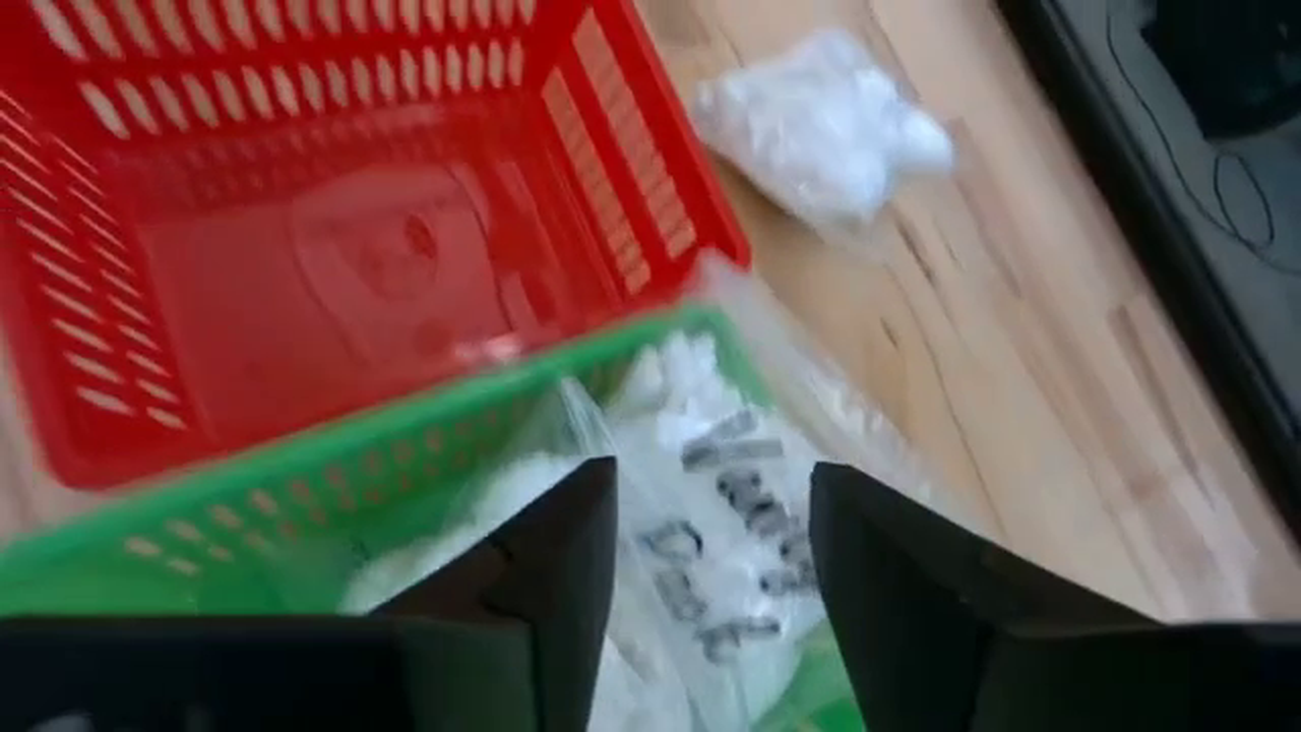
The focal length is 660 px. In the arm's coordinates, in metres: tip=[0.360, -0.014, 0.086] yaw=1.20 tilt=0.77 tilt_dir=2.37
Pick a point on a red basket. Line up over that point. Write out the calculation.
Red basket: at (350, 194)
Where the gripper would land: (635, 510)
Gap right in the picture ≈ -0.074 m
Gap up in the picture ≈ 0.096 m
Picture right, in the arm's axes = (cos(yaw), sin(yaw)) = (cos(1.20), sin(1.20)) = (0.362, 0.932)
Picture up, in the arm's axes = (-sin(yaw), cos(yaw)) = (-0.932, 0.362)
Move = gap right * picture right + gap up * picture up = -0.074 * (0.362, 0.932) + 0.096 * (-0.932, 0.362) = (-0.116, -0.034) m
New position = tip + move = (0.360, -0.014) + (-0.116, -0.034) = (0.244, -0.048) m
Distance to move = sqrt((-0.116)^2 + (-0.034)^2) = 0.121 m
Already lined up (within 0.02 m)? 0.121 >= 0.02, so no
